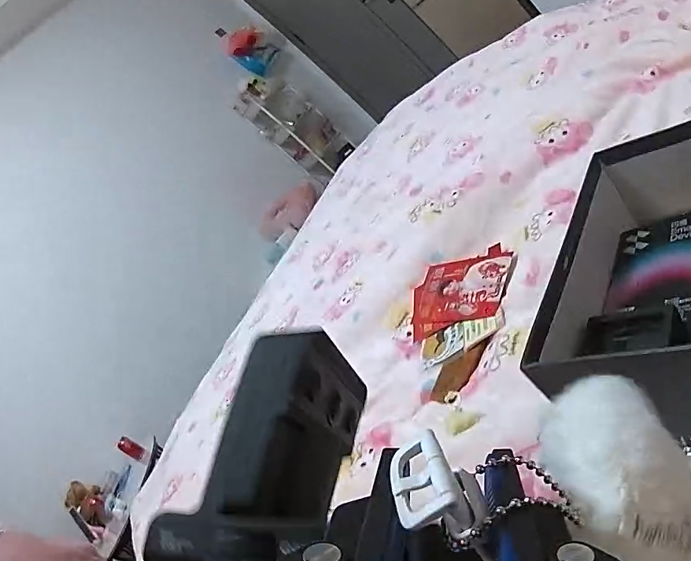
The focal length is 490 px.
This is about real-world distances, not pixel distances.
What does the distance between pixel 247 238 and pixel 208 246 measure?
0.225 m

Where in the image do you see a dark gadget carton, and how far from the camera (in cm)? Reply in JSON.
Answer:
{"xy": [674, 269], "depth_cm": 30.3}

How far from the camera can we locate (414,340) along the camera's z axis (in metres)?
0.587

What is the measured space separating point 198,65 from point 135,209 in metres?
0.984

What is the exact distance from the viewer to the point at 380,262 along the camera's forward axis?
78.0 centimetres

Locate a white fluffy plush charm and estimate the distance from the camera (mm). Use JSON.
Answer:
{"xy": [615, 454], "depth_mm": 120}

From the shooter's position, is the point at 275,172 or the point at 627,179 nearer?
the point at 627,179

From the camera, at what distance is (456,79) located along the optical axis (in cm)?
119.3

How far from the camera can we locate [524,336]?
436 millimetres

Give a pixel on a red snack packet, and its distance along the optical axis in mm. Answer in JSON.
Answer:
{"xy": [462, 298], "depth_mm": 557}

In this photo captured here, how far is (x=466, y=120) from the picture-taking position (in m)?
0.968

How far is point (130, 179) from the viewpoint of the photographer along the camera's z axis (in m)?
2.386

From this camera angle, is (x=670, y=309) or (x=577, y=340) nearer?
(x=670, y=309)

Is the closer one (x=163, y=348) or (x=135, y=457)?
(x=135, y=457)

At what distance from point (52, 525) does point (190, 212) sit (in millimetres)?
1737

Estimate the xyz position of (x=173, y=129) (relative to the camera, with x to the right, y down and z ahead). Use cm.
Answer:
(-99.3, -85.3, 254.6)

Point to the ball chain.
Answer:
(518,503)

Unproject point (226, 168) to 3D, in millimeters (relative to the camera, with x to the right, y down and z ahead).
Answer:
(-687, -632, 2659)

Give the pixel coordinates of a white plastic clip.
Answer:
(423,481)

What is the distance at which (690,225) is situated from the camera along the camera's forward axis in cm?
31.6

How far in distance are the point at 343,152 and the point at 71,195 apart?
1.601 m

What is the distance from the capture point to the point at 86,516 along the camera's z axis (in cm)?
168.9
